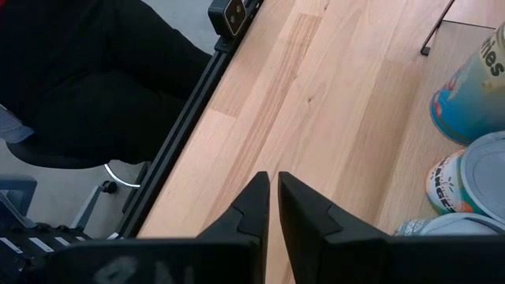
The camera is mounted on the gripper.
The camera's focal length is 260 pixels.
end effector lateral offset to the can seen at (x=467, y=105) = Right 0.15 m
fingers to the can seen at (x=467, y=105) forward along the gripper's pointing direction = 0.10 m
